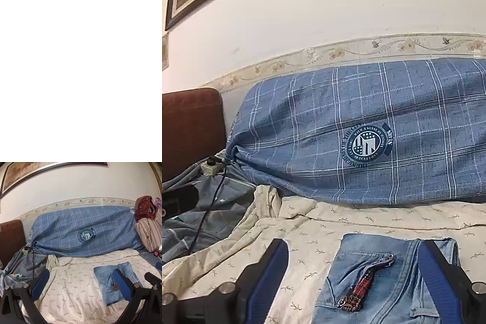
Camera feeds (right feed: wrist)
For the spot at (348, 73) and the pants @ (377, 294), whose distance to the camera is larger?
The spot at (348, 73).
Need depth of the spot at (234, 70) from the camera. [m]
About 1.148 meters.
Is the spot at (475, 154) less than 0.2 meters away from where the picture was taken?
No.
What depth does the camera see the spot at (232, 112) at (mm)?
About 1223 millimeters.
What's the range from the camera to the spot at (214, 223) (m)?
About 0.571 meters.
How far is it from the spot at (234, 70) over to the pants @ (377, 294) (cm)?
About 126.5 centimeters.
